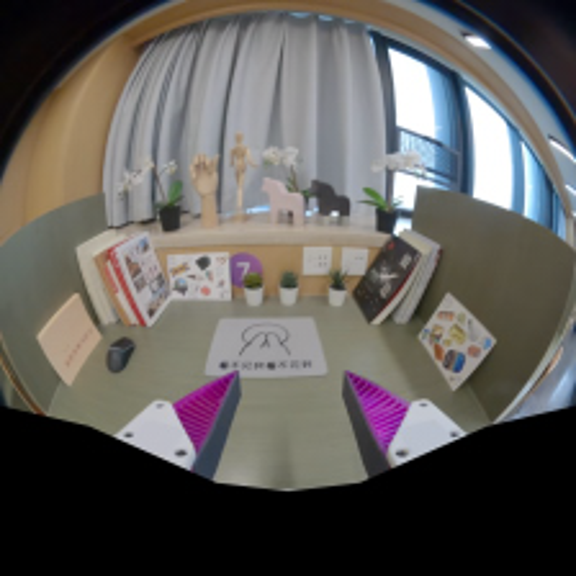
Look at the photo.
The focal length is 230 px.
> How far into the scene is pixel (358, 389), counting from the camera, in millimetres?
That's 123mm.
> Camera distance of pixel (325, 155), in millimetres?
Around 849mm.
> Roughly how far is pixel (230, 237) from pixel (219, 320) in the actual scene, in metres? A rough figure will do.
Around 0.23m, point to point.
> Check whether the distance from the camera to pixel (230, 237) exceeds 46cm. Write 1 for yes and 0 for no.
1
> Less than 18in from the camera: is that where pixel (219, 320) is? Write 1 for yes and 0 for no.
0
